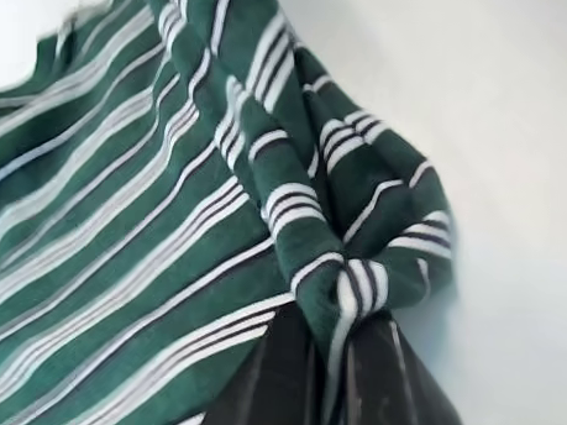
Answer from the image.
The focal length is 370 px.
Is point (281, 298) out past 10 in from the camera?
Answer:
No
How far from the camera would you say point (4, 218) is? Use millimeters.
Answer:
~209 mm
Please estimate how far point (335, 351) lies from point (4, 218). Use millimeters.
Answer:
~208 mm
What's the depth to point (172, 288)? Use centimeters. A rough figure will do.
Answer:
~15 cm
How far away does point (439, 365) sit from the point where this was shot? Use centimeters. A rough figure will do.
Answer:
~11 cm
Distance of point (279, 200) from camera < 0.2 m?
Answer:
Yes
